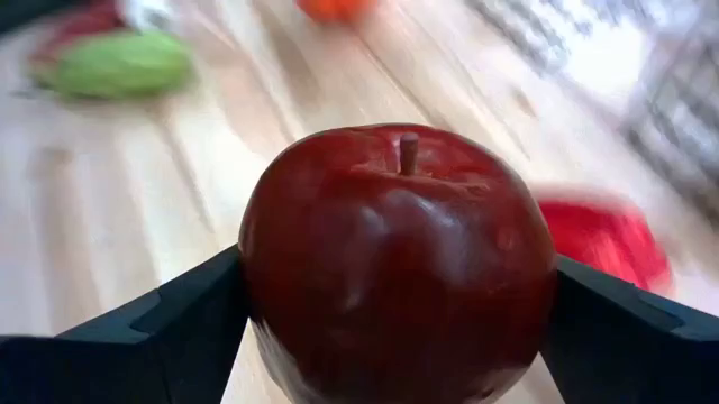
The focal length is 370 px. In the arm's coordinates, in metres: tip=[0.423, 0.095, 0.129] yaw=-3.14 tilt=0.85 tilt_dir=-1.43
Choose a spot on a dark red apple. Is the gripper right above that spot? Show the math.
Dark red apple: at (399, 258)
Where the gripper would land: (393, 261)
Error right in the image ≈ 0.004 m
Error up in the image ≈ -0.013 m
Image right, in the arm's axes = (cos(yaw), sin(yaw)) = (cos(-3.14), sin(-3.14)) = (-1.000, -0.002)
Image up, in the arm's axes = (-sin(yaw), cos(yaw)) = (0.002, -1.000)
Move = error right × image right + error up × image up = 0.004 × (-1.000, -0.002) + (-0.013) × (0.002, -1.000) = (-0.004, 0.013) m
Goal = tip + move = (0.423, 0.095) + (-0.004, 0.013) = (0.419, 0.108) m
Length of the move = √((-0.004)² + 0.013²) = 0.014 m
Lined up (within 0.02 m)? 0.014 < 0.02, so yes
